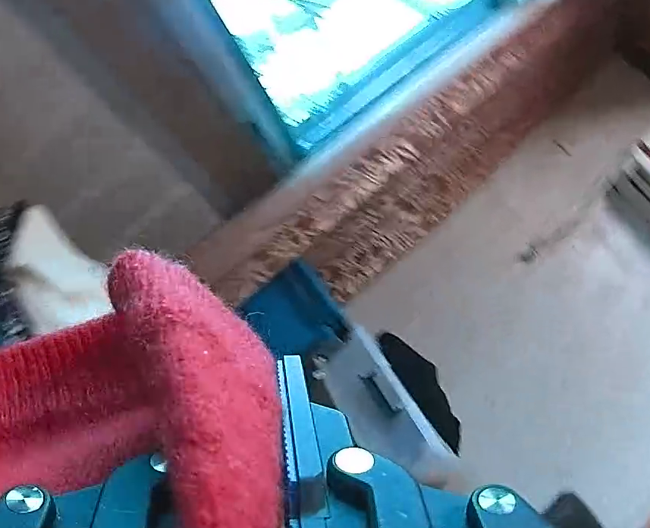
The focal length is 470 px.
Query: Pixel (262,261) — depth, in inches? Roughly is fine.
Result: 42 in
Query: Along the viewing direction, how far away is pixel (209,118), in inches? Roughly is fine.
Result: 34 in
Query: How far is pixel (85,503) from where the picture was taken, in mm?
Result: 68 mm
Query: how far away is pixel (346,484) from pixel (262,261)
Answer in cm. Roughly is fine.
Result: 100 cm
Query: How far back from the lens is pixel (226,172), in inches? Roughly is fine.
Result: 39 in
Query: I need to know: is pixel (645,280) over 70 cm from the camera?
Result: Yes
